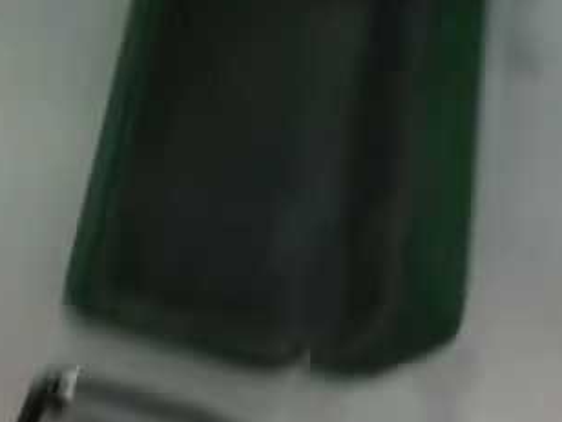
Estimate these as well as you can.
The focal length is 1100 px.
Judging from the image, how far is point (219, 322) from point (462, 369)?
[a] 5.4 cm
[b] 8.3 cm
b
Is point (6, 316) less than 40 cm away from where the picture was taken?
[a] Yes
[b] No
a
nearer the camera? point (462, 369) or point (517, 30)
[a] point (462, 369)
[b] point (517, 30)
a
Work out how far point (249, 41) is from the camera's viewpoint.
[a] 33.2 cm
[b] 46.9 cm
a
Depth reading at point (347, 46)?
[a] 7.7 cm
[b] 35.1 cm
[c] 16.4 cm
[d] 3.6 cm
b
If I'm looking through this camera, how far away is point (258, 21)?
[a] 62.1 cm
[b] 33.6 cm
b
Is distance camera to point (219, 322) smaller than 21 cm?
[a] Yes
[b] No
b
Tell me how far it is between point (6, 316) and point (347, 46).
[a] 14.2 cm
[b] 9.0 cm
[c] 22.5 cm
a
